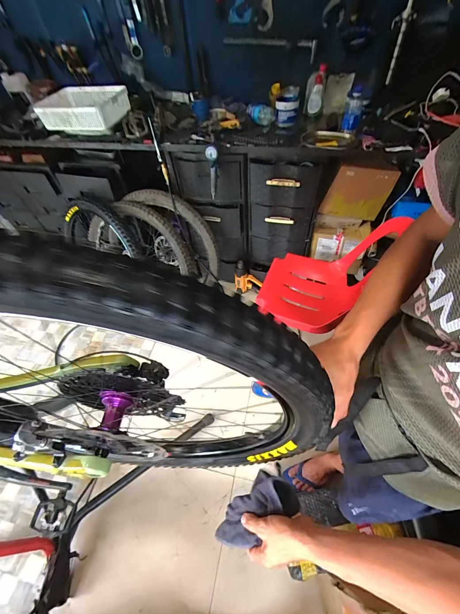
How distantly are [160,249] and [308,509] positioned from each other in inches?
52.67

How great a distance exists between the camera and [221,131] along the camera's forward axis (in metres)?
1.109

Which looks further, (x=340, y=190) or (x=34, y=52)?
(x=34, y=52)

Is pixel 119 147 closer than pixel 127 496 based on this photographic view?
No

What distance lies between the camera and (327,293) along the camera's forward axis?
1.186 metres

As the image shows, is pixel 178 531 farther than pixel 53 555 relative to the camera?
Yes

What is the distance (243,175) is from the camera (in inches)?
46.52

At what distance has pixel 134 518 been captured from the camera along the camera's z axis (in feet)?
3.486

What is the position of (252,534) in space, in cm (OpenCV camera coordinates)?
(3.9, 39.7, 47.2)

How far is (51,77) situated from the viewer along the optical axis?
54.70 inches

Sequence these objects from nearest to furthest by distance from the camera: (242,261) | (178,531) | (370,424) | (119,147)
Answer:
(370,424) < (178,531) < (119,147) < (242,261)

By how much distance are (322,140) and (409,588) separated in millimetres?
1248

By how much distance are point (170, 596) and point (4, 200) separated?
2214 mm

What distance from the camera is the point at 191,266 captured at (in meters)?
1.382

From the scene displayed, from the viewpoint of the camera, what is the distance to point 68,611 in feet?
3.088

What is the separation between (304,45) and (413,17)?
0.371 metres

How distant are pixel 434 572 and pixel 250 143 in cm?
122.8

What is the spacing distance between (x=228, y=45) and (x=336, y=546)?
5.247ft

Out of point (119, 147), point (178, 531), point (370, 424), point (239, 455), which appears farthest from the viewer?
point (119, 147)

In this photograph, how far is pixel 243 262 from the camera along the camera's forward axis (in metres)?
1.504

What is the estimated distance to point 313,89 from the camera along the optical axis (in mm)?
1108

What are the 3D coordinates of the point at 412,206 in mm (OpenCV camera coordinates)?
(799, -438, 1181)

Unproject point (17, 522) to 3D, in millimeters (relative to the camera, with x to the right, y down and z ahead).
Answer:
(-847, 859, 1078)
